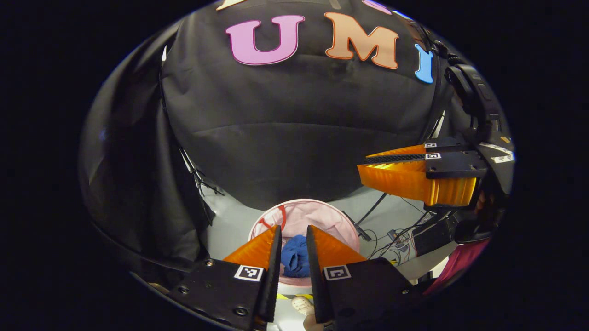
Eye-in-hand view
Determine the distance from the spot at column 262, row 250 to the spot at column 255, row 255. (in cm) 0.8
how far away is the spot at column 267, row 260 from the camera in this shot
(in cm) 7.3
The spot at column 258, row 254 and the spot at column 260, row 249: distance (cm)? 0.7
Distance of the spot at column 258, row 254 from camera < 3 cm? nope
